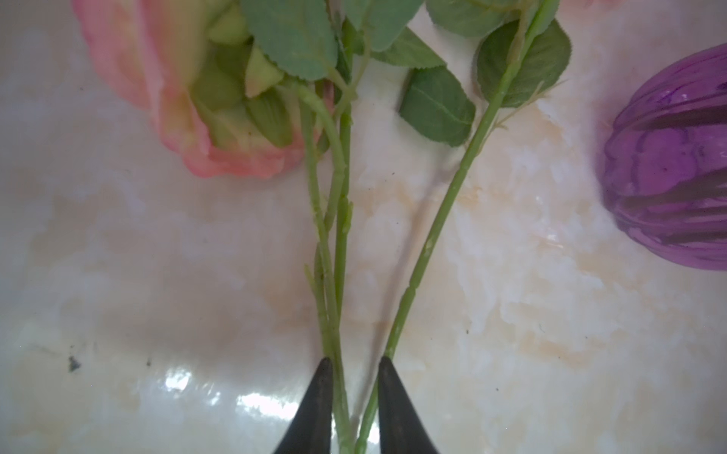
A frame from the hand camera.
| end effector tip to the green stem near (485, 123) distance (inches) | 4.7 |
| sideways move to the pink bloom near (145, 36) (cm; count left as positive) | 5.2 |
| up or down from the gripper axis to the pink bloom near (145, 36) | up |
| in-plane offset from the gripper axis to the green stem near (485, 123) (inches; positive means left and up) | [-2.6, 2.9] |
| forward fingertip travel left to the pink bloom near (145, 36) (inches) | 0.7 |
